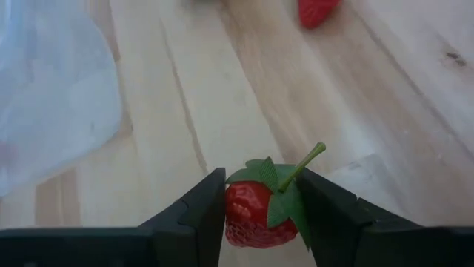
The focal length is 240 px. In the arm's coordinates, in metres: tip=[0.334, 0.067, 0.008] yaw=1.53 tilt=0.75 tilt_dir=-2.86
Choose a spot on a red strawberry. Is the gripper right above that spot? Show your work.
Red strawberry: pixel (258, 213)
Going straight down, the gripper lands at: (261, 175)
Error right in the picture: about 0.002 m
Error up in the picture: about -0.017 m
Picture right, in the arm's axes = (cos(yaw), sin(yaw)) = (cos(1.53), sin(1.53)) = (0.041, 0.999)
Picture up, in the arm's axes = (-sin(yaw), cos(yaw)) = (-0.999, 0.041)
Move = error right * picture right + error up * picture up = 0.002 * (0.041, 0.999) + (-0.017) * (-0.999, 0.041) = (0.017, 0.001) m
New position = tip + move = (0.334, 0.067) + (0.017, 0.001) = (0.351, 0.068) m
Distance to move = sqrt(0.017^2 + 0.001^2) = 0.017 m
Lined up (within 0.02 m)? 0.017 < 0.02, so yes
